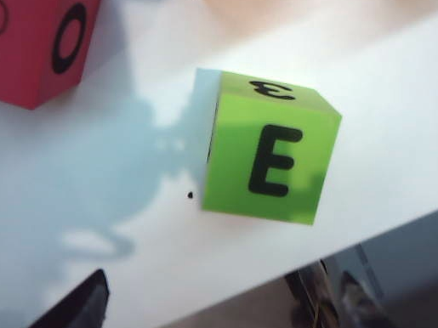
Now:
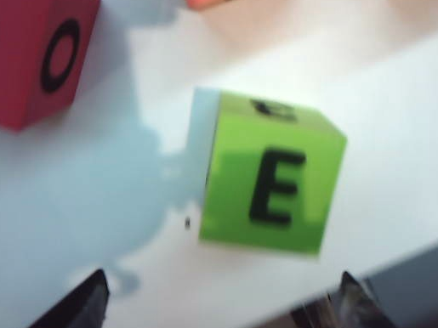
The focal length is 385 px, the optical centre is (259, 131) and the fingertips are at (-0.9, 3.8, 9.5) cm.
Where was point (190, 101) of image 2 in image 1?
[191, 81]
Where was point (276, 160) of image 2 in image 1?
[274, 137]
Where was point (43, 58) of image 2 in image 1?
[53, 41]
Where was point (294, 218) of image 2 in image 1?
[291, 189]
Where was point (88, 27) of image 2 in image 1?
[94, 11]
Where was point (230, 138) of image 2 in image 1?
[230, 117]
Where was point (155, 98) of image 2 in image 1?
[157, 78]
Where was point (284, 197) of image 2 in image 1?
[281, 170]
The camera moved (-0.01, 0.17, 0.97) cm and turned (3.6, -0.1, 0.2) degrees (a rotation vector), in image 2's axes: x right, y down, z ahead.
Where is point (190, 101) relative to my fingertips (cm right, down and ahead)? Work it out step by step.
Match in image 1: (191, 81)
Lens distortion: small
Without the rotation = (191, 81) rotated by (-3.6, 0.1, -0.2) degrees = (192, 106)
Shift in y = 106 - 101 = 5 px, too small to triangulate
Depth by eye ~ 18.6 cm
Right of the camera = (x - centre x) * depth / focal length = (190 - 259) * 18.6 / 385 = -3.3 cm
Down from the camera = (y - centre y) * depth / focal length = (101 - 131) * 18.6 / 385 = -1.4 cm
From the fingertips = (right, down, depth) - fingertips = (-3.3, -1.4, 18.6) - (-0.9, 3.8, 9.5) = (-2.4, -5.2, 9.1) cm
Is that point where the fingertips would close? no
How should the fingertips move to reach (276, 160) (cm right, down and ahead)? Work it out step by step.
Match in image 1: (274, 137)
Lens distortion: small
Without the rotation = (274, 137) rotated by (-3.6, 0.1, -0.2) degrees = (275, 161)
Shift in x = 275 - 276 = -1 px, too small to triangulate
Depth by eye ~ 14.4 cm
Right of the camera = (x - centre x) * depth / focal length = (276 - 259) * 14.4 / 385 = 0.6 cm
Down from the camera = (y - centre y) * depth / focal length = (160 - 131) * 14.4 / 385 = 1.1 cm
From the fingertips = (right, down, depth) - fingertips = (0.6, 1.1, 14.4) - (-0.9, 3.8, 9.5) = (1.5, -2.7, 4.9) cm
Is that point where the fingertips would close? no
